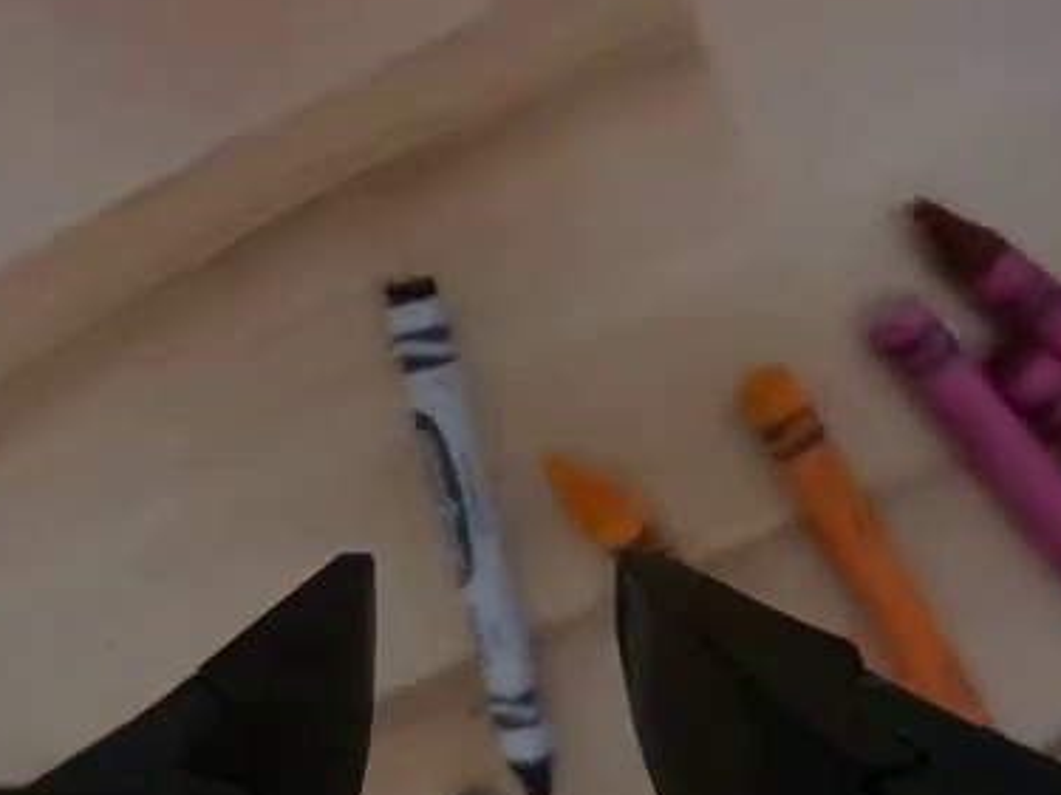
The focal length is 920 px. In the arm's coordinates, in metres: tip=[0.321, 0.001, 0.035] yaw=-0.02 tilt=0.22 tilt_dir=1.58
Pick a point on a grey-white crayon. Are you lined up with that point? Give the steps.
Grey-white crayon: at (459, 488)
Going straight down, the gripper lands at: (486, 511)
Error right in the picture ≈ -0.004 m
Error up in the picture ≈ 0.004 m
Picture right, in the arm's axes = (cos(yaw), sin(yaw)) = (cos(-0.02), sin(-0.02)) = (1.000, -0.020)
Picture up, in the arm's axes = (-sin(yaw), cos(yaw)) = (0.020, 1.000)
Move = error right · picture right + error up · picture up = -0.004 · (1.000, -0.020) + 0.004 · (0.020, 1.000) = (-0.004, 0.004) m
New position = tip + move = (0.321, 0.001) + (-0.004, 0.004) = (0.317, 0.005) m
Distance to move = √((-0.004)² + 0.004²) = 0.006 m
Lined up (within 0.02 m)? 0.006 < 0.02, so yes
